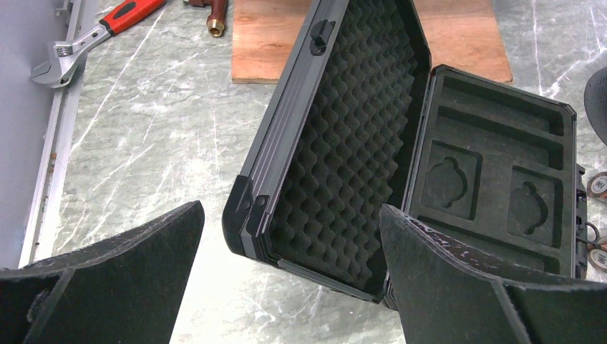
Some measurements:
Q: Compute the distance along the gripper's forward axis from the finger tips to the black hard case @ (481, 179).
A: 15.6 cm
Q: How far is the black hard case displaced sideways from the gripper fingers?
A: right: 22.5 cm
